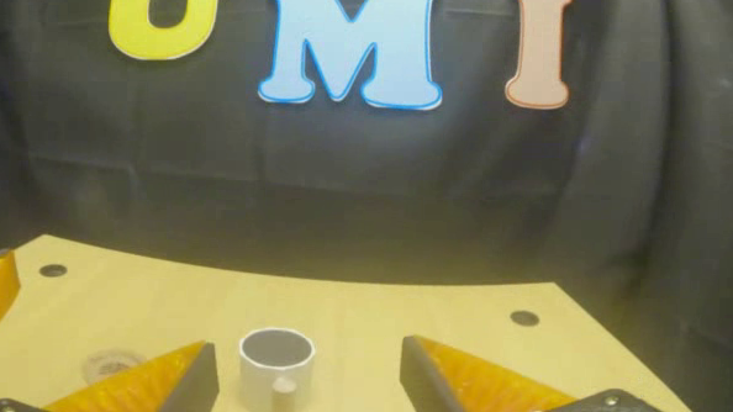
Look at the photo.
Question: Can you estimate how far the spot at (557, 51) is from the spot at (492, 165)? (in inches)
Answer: Best guess: 11.9 in.

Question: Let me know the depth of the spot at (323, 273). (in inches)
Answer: Estimated at 32.1 in.

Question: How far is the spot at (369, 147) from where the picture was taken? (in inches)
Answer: The spot at (369, 147) sits about 29.5 in away.

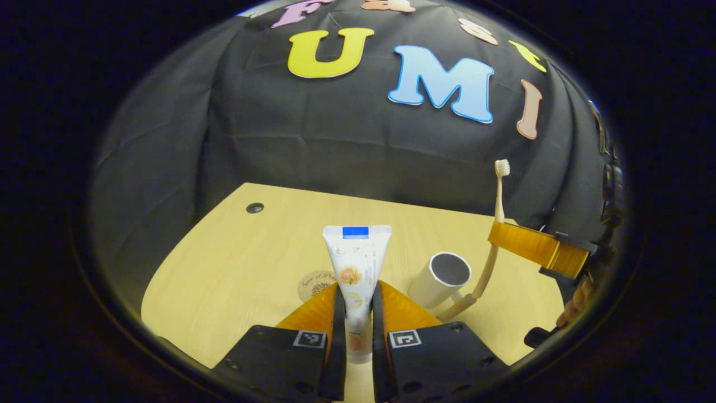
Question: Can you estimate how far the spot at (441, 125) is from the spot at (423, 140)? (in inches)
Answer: Best guess: 4.3 in.

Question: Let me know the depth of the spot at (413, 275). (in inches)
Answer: Estimated at 15.0 in.

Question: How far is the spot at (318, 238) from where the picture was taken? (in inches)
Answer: The spot at (318, 238) sits about 18.3 in away.

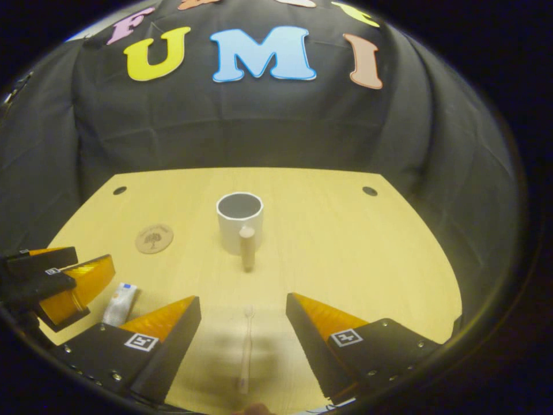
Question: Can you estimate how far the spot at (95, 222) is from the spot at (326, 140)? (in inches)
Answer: Best guess: 32.5 in.

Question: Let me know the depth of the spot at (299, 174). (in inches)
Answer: Estimated at 25.0 in.

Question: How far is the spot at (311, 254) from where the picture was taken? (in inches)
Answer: The spot at (311, 254) sits about 13.8 in away.

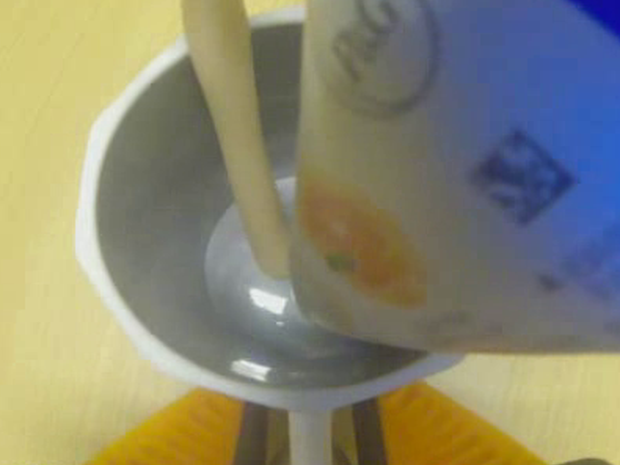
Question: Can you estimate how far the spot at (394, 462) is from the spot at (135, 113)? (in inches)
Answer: Best guess: 3.6 in.

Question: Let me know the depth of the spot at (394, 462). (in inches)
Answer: Estimated at 3.7 in.

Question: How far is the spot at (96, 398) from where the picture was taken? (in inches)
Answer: The spot at (96, 398) sits about 6.6 in away.

